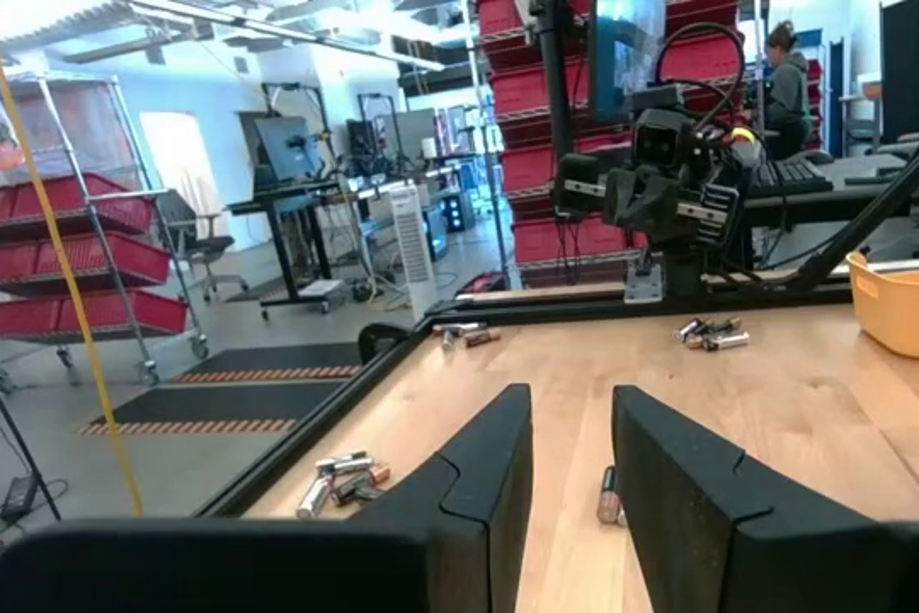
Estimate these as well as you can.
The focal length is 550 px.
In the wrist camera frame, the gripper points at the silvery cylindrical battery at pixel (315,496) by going down.
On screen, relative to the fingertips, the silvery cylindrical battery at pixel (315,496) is lower.
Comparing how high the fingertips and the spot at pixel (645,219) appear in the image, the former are lower.
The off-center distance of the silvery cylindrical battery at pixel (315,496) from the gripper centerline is 0.18m to the left.
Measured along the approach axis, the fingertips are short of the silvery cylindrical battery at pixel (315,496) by 0.26m.
